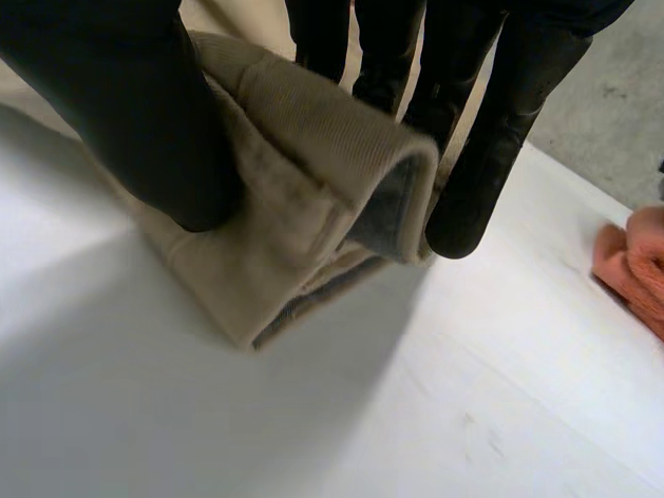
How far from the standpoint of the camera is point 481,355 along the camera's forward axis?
17.0 cm

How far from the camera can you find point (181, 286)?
0.12m

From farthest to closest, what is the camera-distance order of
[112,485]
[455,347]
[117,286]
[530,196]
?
[530,196]
[455,347]
[117,286]
[112,485]

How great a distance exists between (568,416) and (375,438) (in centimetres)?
9.7

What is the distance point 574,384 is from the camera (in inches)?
7.29

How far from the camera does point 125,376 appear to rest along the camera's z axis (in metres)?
0.10

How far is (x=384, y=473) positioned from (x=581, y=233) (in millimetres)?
330

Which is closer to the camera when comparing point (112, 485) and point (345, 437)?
point (112, 485)

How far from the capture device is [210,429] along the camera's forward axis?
9.9cm

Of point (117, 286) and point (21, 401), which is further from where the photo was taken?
point (117, 286)

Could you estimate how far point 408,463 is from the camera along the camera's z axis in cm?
11.8

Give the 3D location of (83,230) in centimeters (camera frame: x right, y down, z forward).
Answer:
(-7.4, -0.6, 12.3)

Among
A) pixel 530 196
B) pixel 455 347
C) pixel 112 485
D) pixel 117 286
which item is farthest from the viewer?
pixel 530 196

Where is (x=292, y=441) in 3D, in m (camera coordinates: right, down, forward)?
(-0.010, 0.050, 0.107)

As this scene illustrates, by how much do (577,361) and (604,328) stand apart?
5.6cm

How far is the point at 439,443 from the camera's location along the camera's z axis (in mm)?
128

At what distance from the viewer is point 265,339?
12.6 cm

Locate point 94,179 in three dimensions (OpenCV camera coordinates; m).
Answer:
(-0.080, -0.023, 0.139)

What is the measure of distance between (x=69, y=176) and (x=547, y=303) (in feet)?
0.77

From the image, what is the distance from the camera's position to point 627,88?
0.54 m

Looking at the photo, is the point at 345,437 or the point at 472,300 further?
the point at 472,300

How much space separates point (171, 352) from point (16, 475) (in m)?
0.04

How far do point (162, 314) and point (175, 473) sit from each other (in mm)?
42
